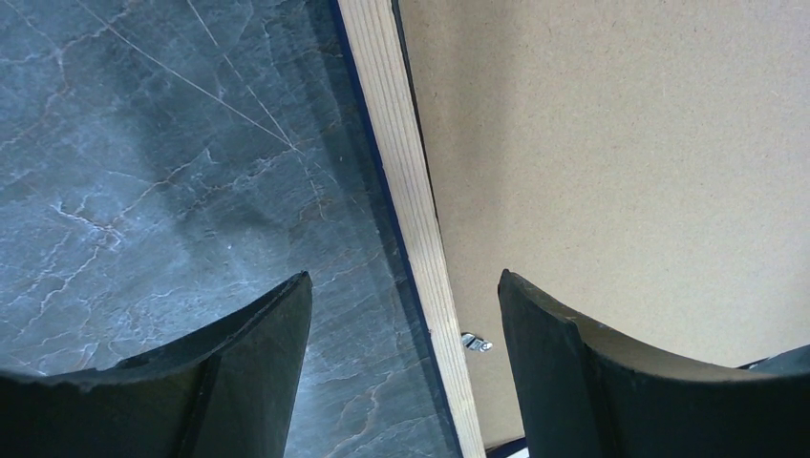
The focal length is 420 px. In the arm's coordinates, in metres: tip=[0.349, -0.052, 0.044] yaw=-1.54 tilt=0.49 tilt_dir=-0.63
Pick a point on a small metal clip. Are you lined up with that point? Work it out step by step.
Small metal clip: pixel (474, 342)
Where the gripper would land: (380, 234)
Error right in the image ~ 0.048 m
Error up in the image ~ -0.071 m
Image right, in the arm's axes = (cos(yaw), sin(yaw)) = (cos(-1.54), sin(-1.54)) = (0.031, -1.000)
Image up, in the arm's axes = (-sin(yaw), cos(yaw)) = (1.000, 0.031)
Move = error right * image right + error up * image up = 0.048 * (0.031, -1.000) + (-0.071) * (1.000, 0.031) = (-0.070, -0.050) m
Target = tip + move = (0.349, -0.052) + (-0.070, -0.050) = (0.279, -0.102) m
Length of the move = sqrt((-0.070)**2 + (-0.050)**2) = 0.086 m
Lined up (within 0.02 m)? 0.086 >= 0.02, so no
